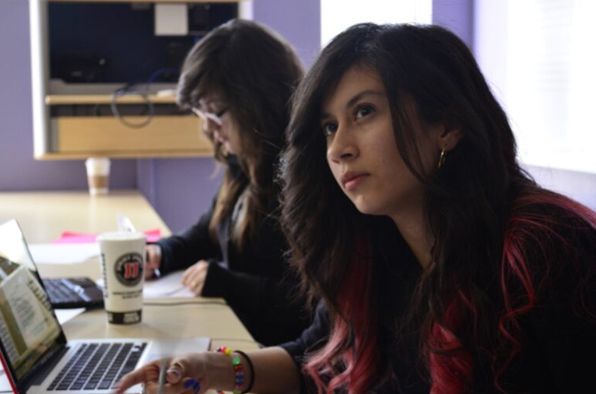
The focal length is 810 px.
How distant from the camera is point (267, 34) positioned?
1.90m

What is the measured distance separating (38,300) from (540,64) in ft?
5.15

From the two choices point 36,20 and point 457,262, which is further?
point 36,20

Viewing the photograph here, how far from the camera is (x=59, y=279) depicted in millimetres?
1754

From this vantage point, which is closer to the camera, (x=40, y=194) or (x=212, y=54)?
(x=212, y=54)

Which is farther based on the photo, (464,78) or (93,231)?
(93,231)

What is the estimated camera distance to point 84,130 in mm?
3315

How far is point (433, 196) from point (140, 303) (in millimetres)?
660

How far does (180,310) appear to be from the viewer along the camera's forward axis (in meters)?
1.60

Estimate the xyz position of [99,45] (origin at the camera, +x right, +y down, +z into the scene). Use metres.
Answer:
(-0.83, -0.63, 3.40)

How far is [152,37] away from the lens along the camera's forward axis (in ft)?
11.2

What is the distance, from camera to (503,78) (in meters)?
2.56

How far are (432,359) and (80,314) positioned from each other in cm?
79

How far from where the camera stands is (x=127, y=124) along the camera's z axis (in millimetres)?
3355

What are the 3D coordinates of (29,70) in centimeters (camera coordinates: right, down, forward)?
(-119, -56, 361)

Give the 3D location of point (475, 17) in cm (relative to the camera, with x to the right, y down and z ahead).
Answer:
(60, -61, 277)

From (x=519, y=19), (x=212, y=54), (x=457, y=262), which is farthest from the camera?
(x=519, y=19)

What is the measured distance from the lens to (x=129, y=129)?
11.0 feet

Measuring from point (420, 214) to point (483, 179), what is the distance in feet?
0.41

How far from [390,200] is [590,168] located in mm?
1084

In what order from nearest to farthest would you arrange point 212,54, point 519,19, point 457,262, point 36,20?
point 457,262 < point 212,54 < point 519,19 < point 36,20

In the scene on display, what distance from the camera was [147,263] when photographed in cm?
194

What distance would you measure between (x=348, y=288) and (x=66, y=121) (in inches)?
92.3
